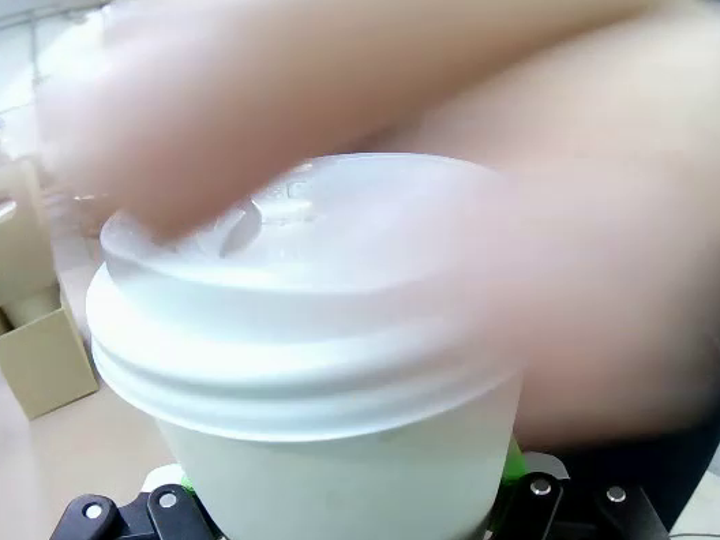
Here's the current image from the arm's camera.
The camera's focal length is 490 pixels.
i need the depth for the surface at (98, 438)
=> 358 millimetres
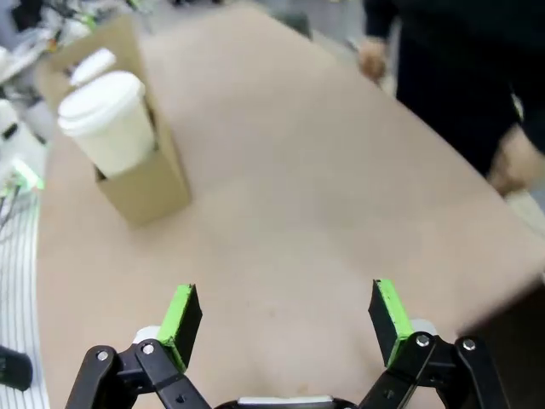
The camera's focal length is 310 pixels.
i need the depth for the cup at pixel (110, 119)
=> 245 millimetres
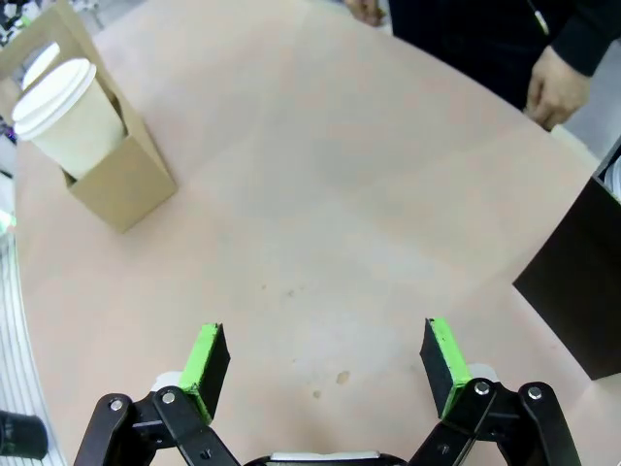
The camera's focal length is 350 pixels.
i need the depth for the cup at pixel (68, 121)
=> 228 millimetres
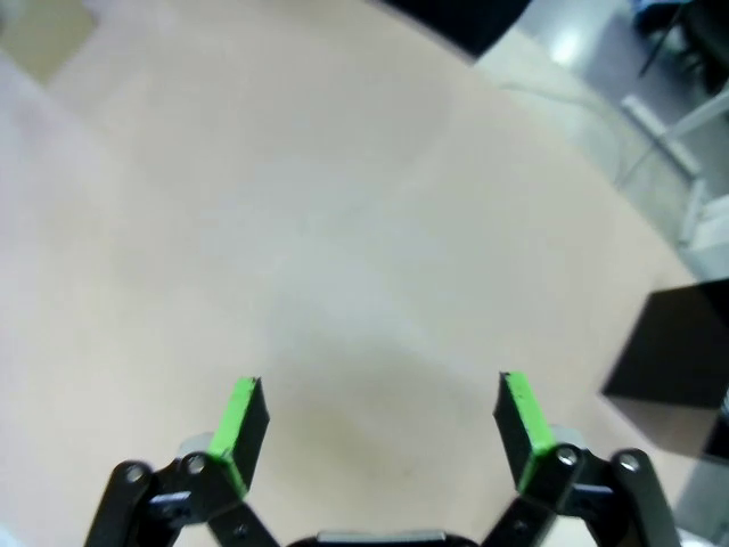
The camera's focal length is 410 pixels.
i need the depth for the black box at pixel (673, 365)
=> 249 millimetres
